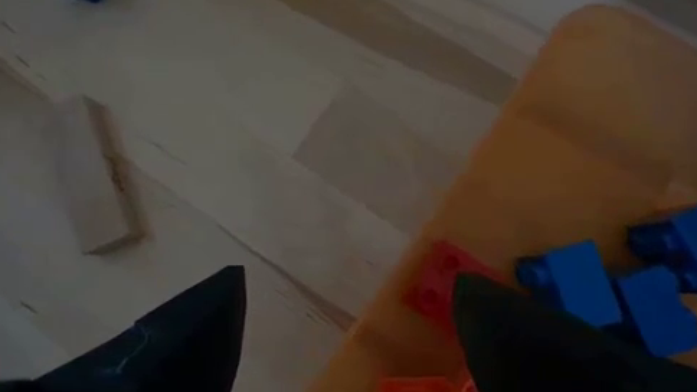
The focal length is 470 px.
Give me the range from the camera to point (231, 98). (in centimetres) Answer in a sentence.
From the viewpoint of this photo, point (231, 98) is 23.2 centimetres away.
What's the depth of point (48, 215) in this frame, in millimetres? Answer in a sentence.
Point (48, 215) has a depth from the camera of 222 millimetres.
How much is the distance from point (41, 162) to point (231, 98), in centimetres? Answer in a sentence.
The segment joining point (41, 162) and point (231, 98) has a length of 10.3 centimetres.
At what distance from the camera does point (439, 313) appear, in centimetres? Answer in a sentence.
The camera is separated from point (439, 313) by 19.5 centimetres.
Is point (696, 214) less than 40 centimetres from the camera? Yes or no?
yes
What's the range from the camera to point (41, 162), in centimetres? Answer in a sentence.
Point (41, 162) appears at a camera distance of 22.6 centimetres.
